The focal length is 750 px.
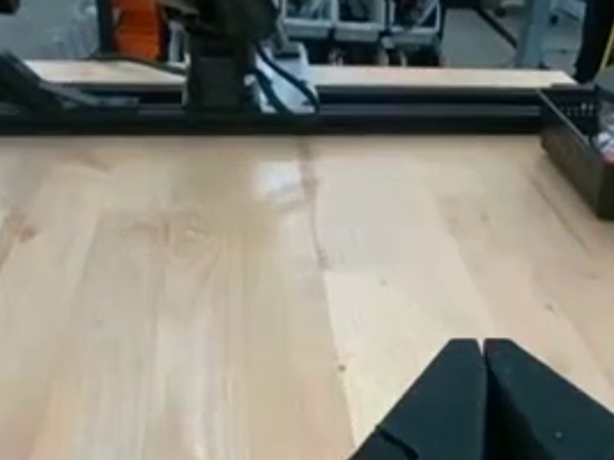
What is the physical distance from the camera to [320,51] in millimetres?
2251

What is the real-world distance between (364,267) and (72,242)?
185 millimetres

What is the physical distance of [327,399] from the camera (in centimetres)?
36.9

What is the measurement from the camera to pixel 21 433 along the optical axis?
350 millimetres

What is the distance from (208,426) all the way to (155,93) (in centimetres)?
39.1

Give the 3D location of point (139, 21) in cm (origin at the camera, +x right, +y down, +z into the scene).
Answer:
(-55.3, -70.1, 261.1)

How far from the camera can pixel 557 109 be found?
591mm

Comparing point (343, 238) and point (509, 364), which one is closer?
point (509, 364)

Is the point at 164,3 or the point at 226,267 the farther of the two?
the point at 164,3

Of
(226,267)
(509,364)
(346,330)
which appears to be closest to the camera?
(509,364)

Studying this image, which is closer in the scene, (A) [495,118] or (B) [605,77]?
(B) [605,77]

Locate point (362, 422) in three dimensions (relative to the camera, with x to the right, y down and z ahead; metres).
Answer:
(0.027, 0.092, 0.355)

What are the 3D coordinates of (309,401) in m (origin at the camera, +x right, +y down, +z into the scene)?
(0.002, 0.084, 0.368)

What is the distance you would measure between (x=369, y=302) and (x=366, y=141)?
23.6cm

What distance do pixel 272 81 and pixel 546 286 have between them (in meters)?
0.317

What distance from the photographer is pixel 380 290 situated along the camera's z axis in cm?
44.8

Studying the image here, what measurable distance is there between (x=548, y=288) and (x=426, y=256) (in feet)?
0.266

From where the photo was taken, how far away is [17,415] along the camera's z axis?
1.180 ft

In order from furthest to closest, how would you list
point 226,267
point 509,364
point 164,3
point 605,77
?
point 164,3 > point 605,77 > point 226,267 > point 509,364

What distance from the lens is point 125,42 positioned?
2650 millimetres

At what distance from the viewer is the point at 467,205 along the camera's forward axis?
1.791ft

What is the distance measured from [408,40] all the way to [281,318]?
1.965 meters

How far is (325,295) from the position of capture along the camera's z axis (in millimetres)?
445
